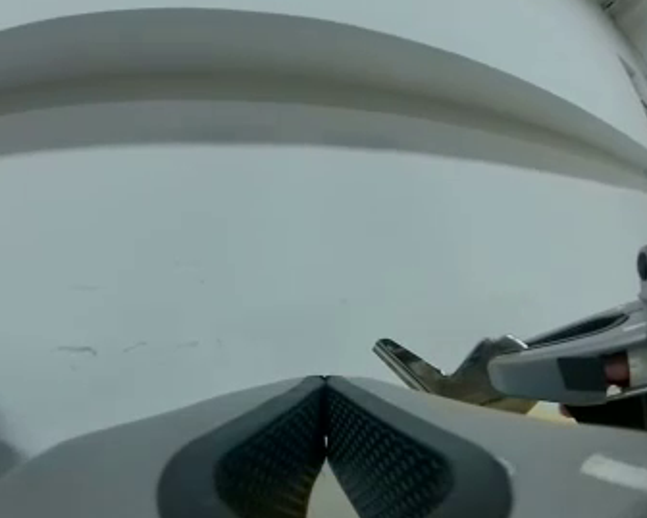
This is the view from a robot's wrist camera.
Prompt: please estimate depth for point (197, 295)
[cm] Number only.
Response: 45.0

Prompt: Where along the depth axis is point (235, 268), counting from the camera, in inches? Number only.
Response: 18.7

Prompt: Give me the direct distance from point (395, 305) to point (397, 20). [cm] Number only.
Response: 56.4

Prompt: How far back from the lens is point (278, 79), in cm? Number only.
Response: 53.8

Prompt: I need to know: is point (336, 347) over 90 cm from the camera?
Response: No

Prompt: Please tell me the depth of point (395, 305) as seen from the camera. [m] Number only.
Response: 0.550

